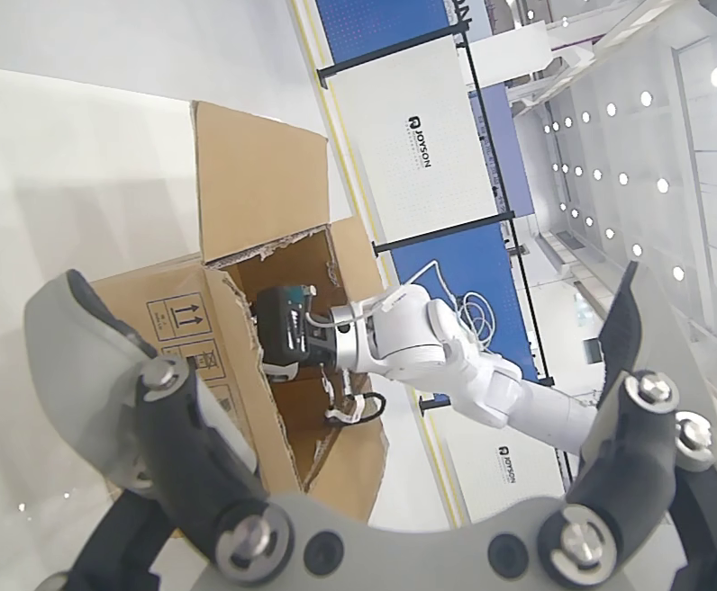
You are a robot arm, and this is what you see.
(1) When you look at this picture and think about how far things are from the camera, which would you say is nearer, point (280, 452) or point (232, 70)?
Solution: point (280, 452)
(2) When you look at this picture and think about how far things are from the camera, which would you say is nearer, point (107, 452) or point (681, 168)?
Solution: point (107, 452)
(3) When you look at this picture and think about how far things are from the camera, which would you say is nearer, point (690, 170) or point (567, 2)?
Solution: point (690, 170)
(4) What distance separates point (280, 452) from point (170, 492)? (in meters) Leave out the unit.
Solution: 0.29
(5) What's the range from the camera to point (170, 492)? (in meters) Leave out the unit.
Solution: 0.08
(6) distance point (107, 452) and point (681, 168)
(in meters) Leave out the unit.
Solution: 6.59
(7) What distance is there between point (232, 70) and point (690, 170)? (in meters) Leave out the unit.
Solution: 5.60
